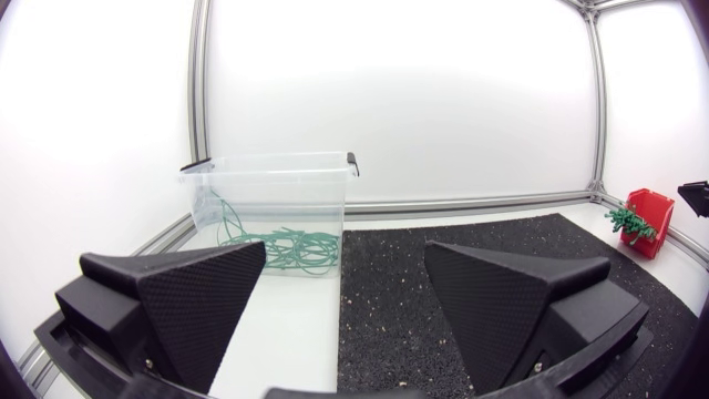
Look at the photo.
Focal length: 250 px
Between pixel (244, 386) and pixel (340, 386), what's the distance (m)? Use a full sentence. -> Taking depth into account, pixel (244, 386) and pixel (340, 386) are 0.096 meters apart.
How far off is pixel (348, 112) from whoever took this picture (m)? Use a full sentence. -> Relative to the camera, pixel (348, 112) sits at a depth of 0.593 meters.
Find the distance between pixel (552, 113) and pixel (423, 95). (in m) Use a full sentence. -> The estimated distance from pixel (423, 95) to pixel (552, 113) is 0.462 meters.
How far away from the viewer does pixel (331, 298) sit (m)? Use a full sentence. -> The distance from the camera to pixel (331, 298) is 0.320 meters.
